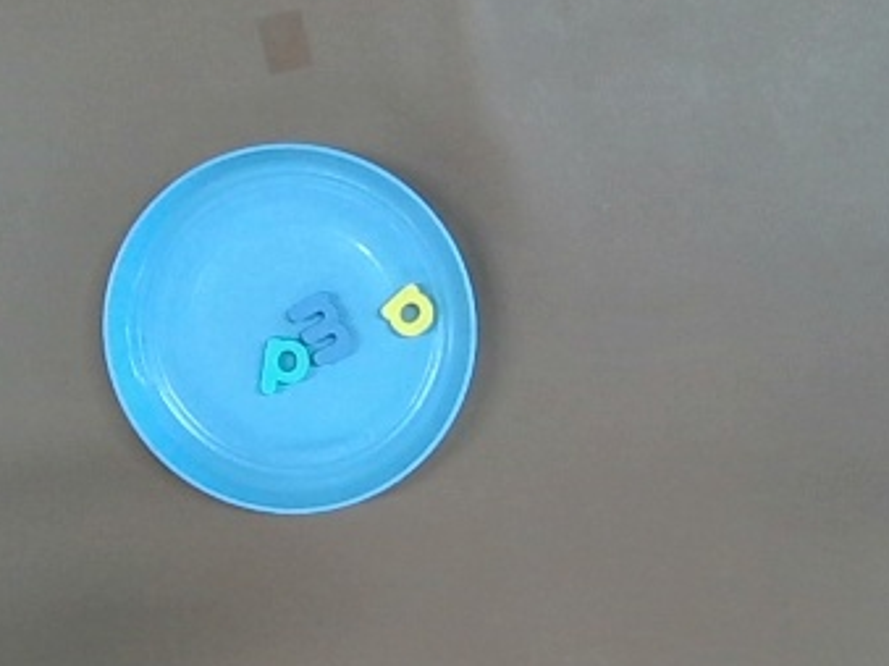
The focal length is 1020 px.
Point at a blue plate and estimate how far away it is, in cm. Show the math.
Location: (271, 226)
Opposite edges: (103, 329), (475, 329)
Apparent size = 475 - 103 = 372 px
Physical size ≈ 19.9 cm
Distance = focal length × physical size / apparent size = 1020 × 19.9 / 372 = 54.6 cm
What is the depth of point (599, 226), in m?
0.561
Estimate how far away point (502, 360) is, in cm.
57.1
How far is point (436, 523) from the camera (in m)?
0.585
